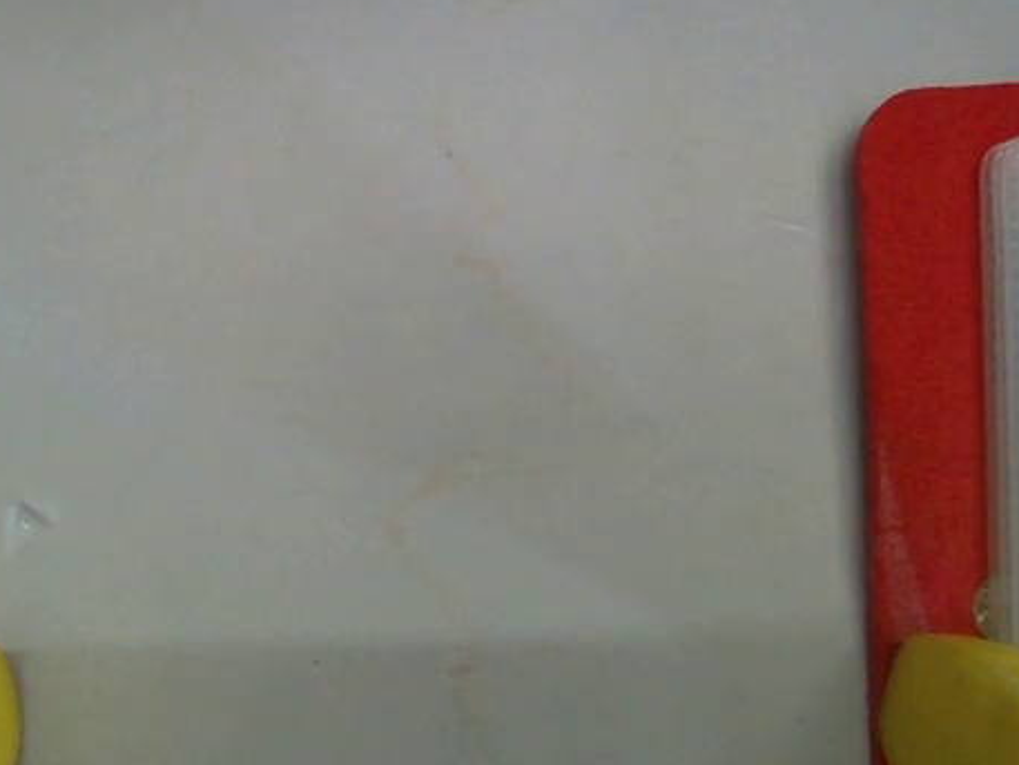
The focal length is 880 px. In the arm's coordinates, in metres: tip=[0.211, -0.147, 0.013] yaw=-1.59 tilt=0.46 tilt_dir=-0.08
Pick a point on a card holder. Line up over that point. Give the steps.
Card holder: at (906, 380)
Where the gripper would land: (450, 679)
Gap right in the picture ~ 0.047 m
Gap up in the picture ~ 0.032 m
Picture right, in the arm's axes = (cos(yaw), sin(yaw)) = (cos(-1.59), sin(-1.59)) = (-0.019, -1.000)
Picture up, in the arm's axes = (-sin(yaw), cos(yaw)) = (1.000, -0.019)
Move = gap right * picture right + gap up * picture up = 0.047 * (-0.019, -1.000) + 0.032 * (1.000, -0.019) = (0.031, -0.048) m
Target = tip + move = (0.211, -0.147) + (0.031, -0.048) = (0.242, -0.195) m
Length of the move = sqrt(0.031**2 + (-0.048)**2) = 0.057 m
Lined up before moving (within 0.02 m)? 0.057 >= 0.02, so no
